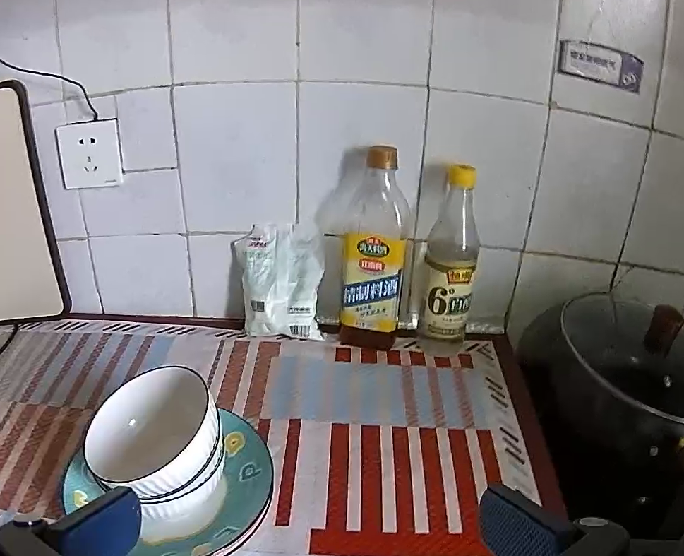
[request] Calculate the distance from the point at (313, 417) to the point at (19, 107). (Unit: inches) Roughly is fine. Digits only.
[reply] 21
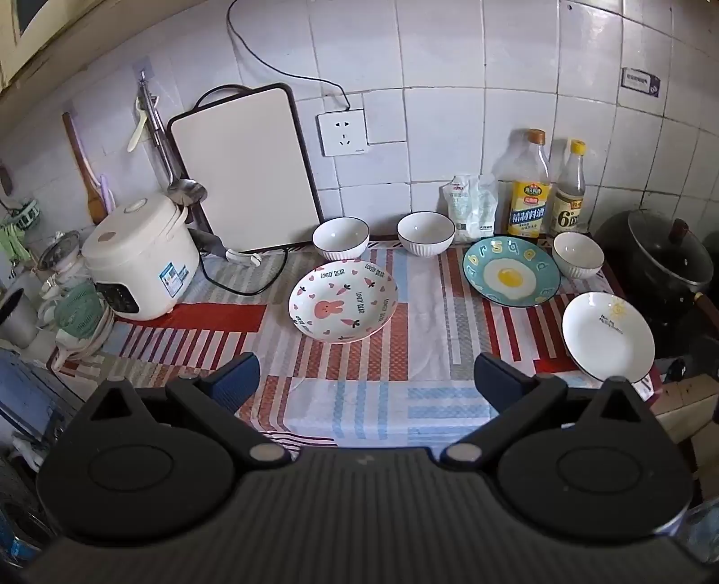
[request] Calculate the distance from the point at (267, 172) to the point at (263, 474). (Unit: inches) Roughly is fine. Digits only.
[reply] 24
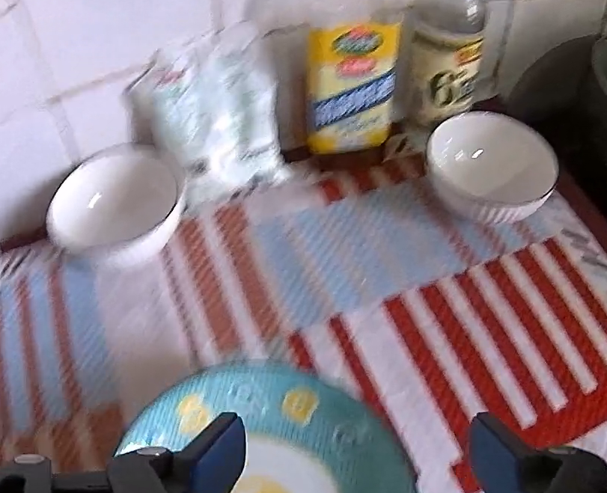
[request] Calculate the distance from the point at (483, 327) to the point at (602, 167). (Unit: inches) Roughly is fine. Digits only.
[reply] 9
